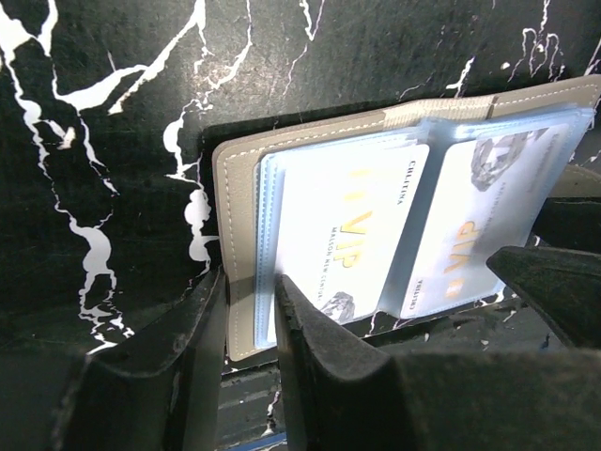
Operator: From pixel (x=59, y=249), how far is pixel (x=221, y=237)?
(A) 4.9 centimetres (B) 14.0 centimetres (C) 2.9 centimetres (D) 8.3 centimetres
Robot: A
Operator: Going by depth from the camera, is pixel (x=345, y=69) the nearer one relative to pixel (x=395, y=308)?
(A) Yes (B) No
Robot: A
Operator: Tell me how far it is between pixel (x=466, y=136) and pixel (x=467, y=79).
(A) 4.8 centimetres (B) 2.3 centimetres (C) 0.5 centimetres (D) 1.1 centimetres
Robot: B
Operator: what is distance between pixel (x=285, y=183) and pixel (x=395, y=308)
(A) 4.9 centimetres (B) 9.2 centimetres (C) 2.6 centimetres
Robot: B
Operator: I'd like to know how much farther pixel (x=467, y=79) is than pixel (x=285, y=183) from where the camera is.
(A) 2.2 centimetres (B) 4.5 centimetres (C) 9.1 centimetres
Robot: A
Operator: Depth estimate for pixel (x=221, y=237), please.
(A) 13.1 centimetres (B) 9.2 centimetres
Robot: A
